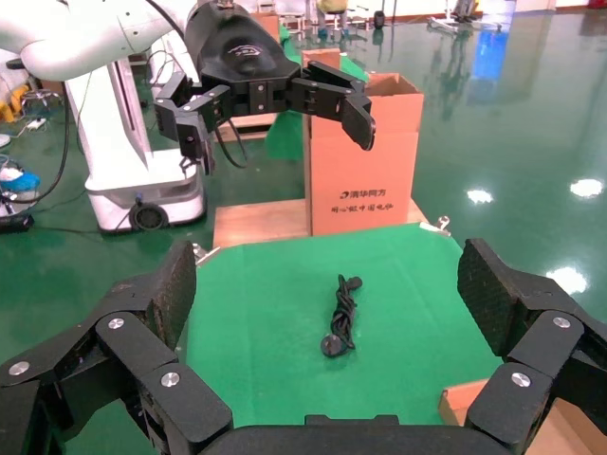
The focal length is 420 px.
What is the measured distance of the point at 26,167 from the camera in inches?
114.67

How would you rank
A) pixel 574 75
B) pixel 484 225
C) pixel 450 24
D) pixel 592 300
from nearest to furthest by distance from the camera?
pixel 592 300 < pixel 484 225 < pixel 574 75 < pixel 450 24

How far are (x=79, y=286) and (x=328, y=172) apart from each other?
1233mm

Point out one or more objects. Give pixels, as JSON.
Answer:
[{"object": "power cord", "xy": [340, 313]}]

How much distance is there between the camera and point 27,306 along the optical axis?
5.753 ft

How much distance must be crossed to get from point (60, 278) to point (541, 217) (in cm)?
228.2

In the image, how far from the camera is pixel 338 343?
702mm

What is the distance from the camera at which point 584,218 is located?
6.372 feet

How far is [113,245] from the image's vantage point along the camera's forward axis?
2.105 metres

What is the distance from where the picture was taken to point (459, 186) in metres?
2.230

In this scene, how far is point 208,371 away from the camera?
675 millimetres

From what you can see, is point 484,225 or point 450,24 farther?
point 450,24

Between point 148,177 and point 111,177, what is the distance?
19.4 cm

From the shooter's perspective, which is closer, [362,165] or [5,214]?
[362,165]

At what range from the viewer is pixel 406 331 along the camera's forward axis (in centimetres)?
72.7

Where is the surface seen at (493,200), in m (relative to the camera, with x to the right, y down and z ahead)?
(0.967, -0.137, 2.100)

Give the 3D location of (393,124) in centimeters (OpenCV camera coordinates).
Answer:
(31.2, -35.9, 144.5)

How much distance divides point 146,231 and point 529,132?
2517 millimetres
